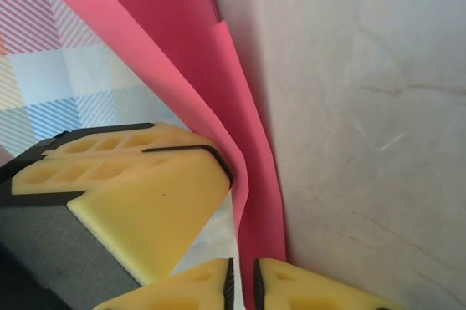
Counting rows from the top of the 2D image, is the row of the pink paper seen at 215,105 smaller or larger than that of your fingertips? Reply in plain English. The row number is smaller for the pink paper seen at 215,105.
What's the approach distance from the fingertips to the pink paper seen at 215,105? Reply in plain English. Depth-wise, along the approach, the pink paper seen at 215,105 lies in front of the fingers by 0.8 in.
